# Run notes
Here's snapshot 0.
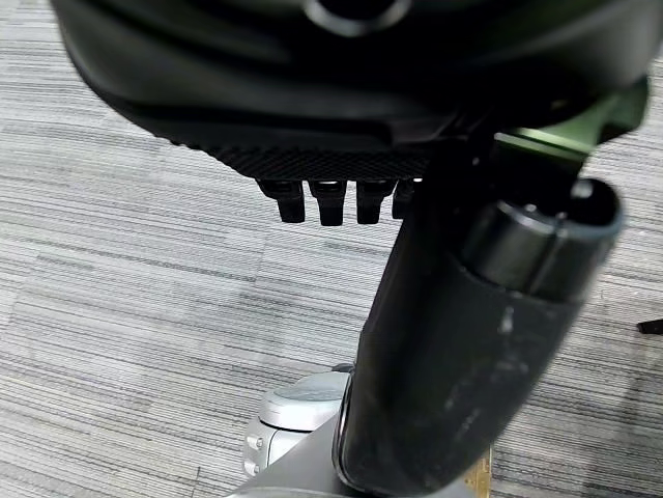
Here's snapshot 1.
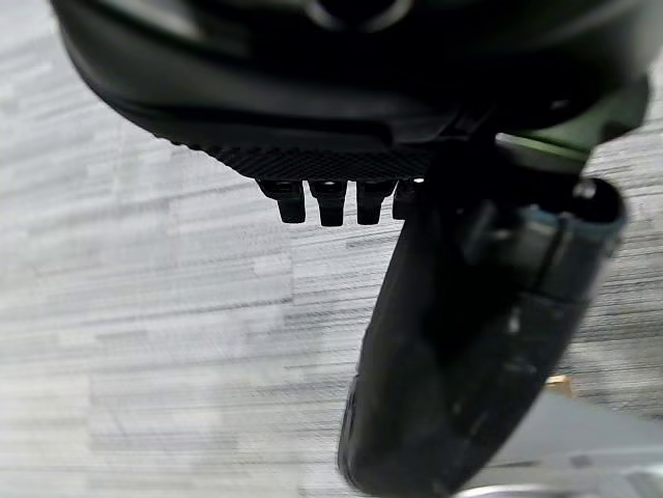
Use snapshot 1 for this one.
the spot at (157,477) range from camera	62.2 cm.
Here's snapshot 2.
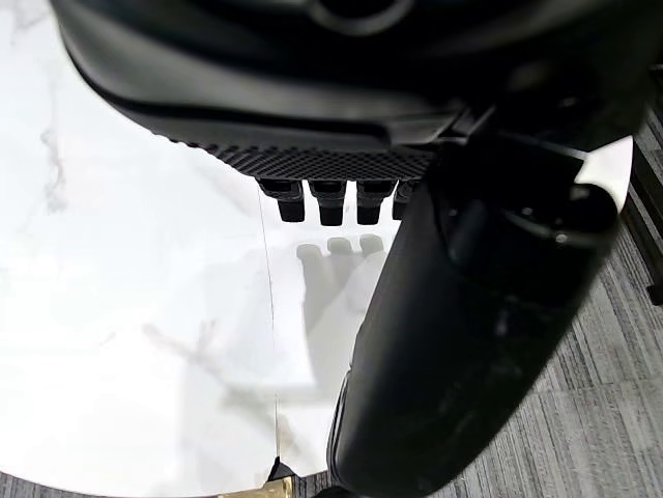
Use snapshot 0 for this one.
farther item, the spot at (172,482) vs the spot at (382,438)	The spot at (172,482).
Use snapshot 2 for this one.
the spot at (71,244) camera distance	24.3 cm.
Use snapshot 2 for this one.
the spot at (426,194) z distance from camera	5.5 cm.
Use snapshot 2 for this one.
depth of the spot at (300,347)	21.9 cm.
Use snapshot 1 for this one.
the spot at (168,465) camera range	62.4 cm.
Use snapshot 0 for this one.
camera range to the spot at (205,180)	71.3 cm.
